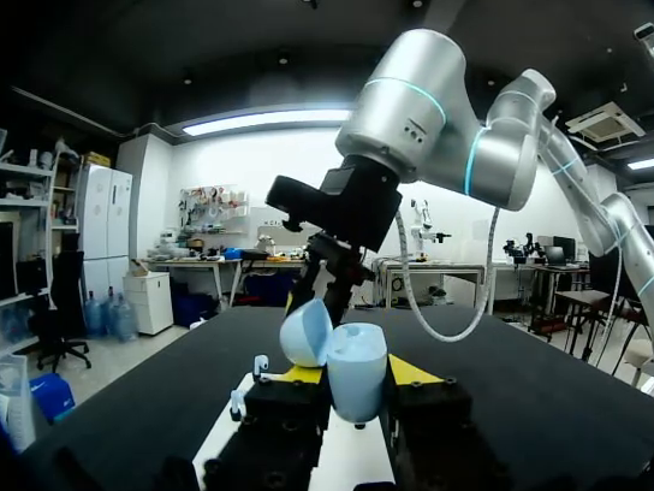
### Next: point 537,178 or point 349,172, which is closer to the camera?
[A] point 349,172 [B] point 537,178
A

### Depth reading at point 535,342?
[A] 0.69 m [B] 1.47 m [C] 0.15 m [D] 0.33 m
D

### Which is farther from the spot the photo was taken from, point 262,123 or point 332,234?
[A] point 332,234 [B] point 262,123
B

### Check whether the distance from the camera to point 332,161 exceeds 1 m.
[A] No [B] Yes
B

### Is point 219,190 less than 6.6 m from the camera?
[A] No [B] Yes
B

